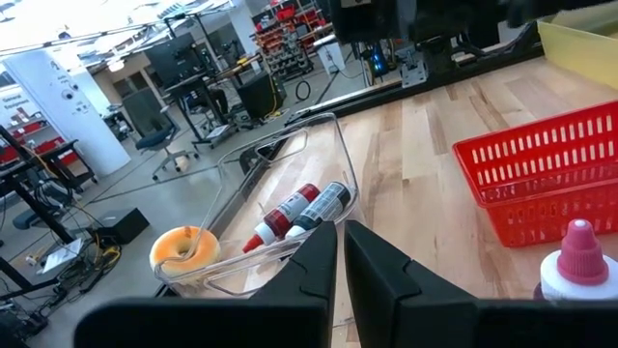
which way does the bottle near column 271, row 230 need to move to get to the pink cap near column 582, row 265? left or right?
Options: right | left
right

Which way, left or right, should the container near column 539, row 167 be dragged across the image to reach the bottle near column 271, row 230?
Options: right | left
left

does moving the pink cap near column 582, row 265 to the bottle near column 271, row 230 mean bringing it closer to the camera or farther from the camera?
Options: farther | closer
farther

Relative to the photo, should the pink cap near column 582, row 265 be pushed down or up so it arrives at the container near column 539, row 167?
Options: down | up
up

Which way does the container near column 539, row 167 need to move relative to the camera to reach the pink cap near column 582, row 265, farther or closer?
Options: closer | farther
closer

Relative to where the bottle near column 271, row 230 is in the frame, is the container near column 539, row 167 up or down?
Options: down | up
up

